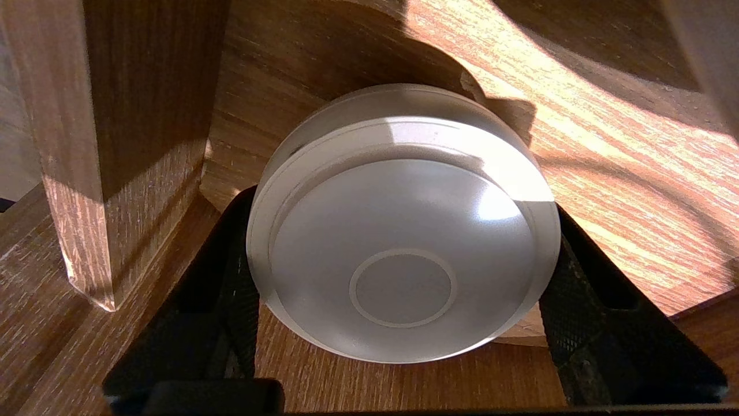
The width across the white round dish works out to 7.1 cm.
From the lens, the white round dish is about 7.7 cm away.
